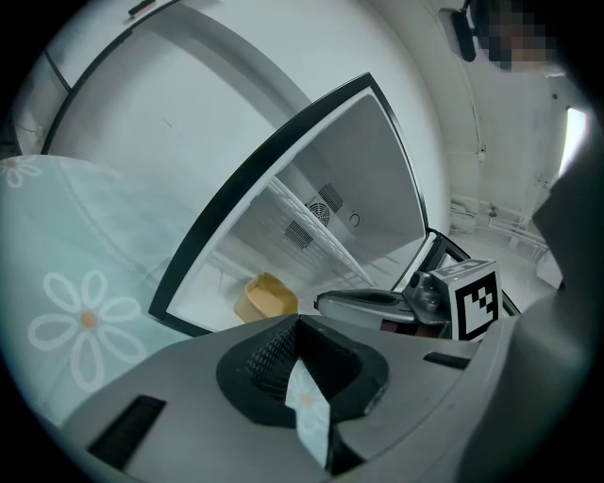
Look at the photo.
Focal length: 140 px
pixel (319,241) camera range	0.438 m
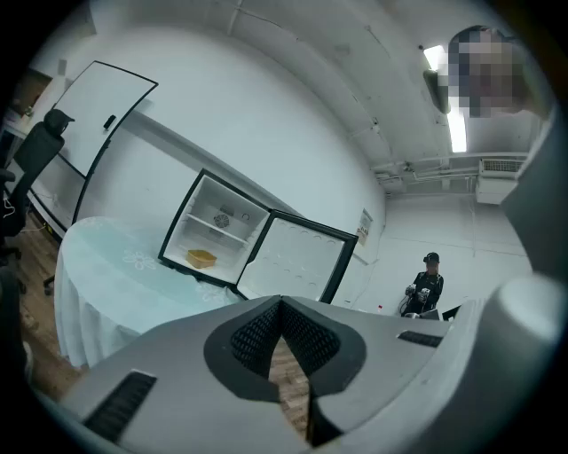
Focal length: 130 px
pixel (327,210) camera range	1.571 m
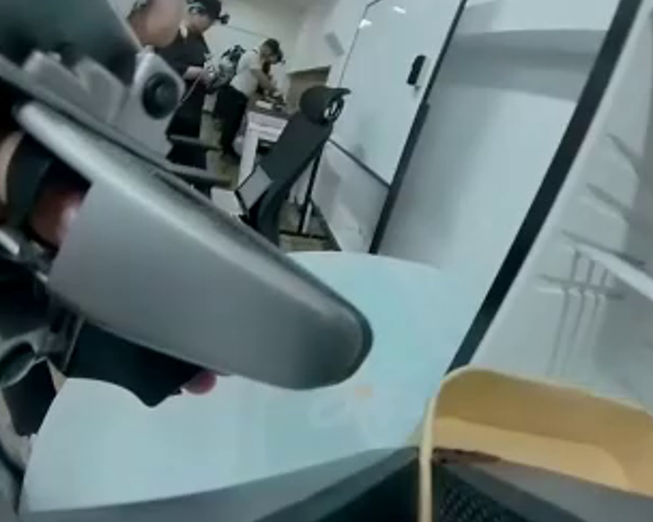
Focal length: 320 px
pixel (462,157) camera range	1.199 m
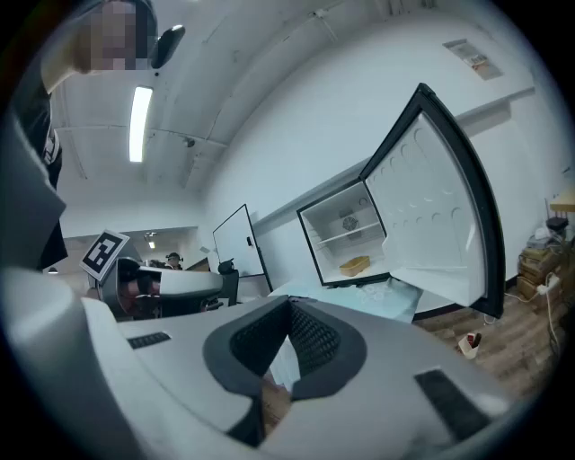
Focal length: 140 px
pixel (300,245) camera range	1.514 m
